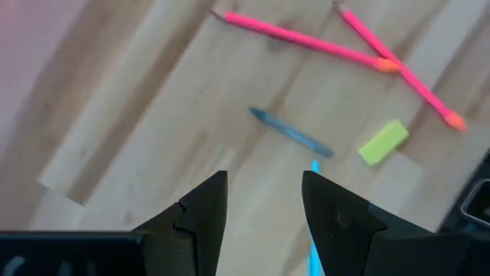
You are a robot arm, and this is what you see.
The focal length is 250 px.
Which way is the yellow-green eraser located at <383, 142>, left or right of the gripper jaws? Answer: right
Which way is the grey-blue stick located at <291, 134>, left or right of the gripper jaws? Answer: right
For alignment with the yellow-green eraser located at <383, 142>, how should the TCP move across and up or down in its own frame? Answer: 0.124 m to the right, 0.030 m down
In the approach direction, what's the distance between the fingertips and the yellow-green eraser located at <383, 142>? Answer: 0.133 m
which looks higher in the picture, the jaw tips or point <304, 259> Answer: the jaw tips
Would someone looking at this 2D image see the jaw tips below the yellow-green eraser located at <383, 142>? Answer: yes
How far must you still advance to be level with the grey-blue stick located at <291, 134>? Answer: 0.124 m
